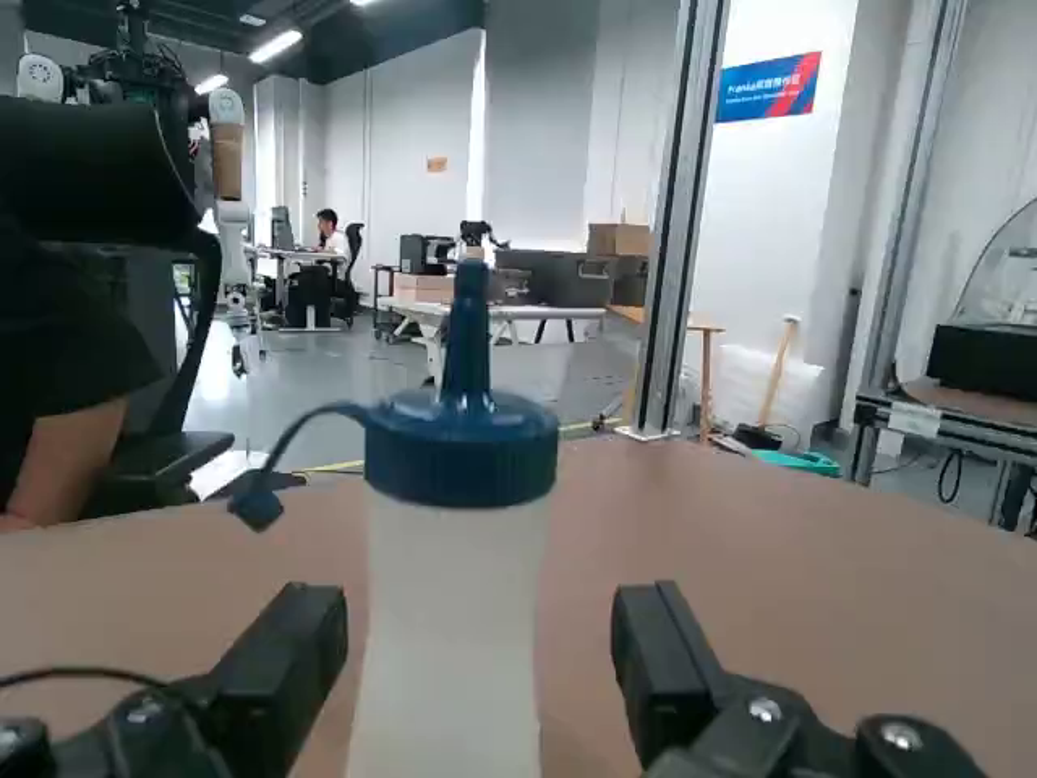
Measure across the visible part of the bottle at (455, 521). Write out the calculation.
True size ≈ 4.8 cm
Edges: (370, 517), (546, 526)
Size in pixels = √((546 − 370)² + (526 − 517)²) = 176 px
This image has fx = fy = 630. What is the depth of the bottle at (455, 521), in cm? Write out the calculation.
Distance = focal length × true size ÷ size in pixels = 630 × 4.8 ÷ 176 = 17.2 cm
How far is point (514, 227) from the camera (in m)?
5.580
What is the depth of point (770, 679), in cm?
31.7
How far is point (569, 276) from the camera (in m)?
2.652
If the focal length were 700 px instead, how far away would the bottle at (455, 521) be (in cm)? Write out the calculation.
Distance = focal length × true size ÷ size in pixels = 700 × 4.8 ÷ 176 = 19.1 cm
